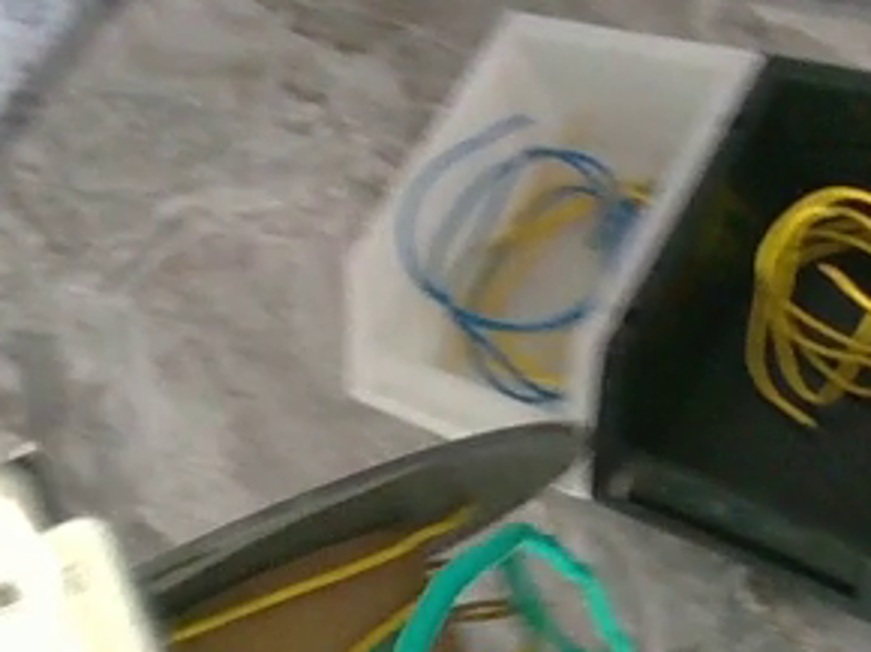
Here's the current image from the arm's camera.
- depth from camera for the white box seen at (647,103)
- 50.8 cm.
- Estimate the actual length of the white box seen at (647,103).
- 18.7 cm.
